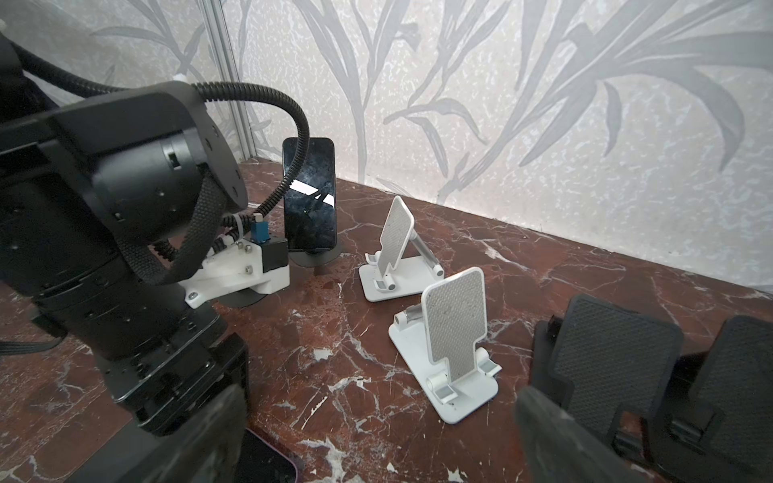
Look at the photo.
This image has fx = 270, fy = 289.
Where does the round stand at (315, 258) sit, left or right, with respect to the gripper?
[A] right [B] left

B

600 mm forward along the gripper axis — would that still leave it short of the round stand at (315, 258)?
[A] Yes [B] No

B

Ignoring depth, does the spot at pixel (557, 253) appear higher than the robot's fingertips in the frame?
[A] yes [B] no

A

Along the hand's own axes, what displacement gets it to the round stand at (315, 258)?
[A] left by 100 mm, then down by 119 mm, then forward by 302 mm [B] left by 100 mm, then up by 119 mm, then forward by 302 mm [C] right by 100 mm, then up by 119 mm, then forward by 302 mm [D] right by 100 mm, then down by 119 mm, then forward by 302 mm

A

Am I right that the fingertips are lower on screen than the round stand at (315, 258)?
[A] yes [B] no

A

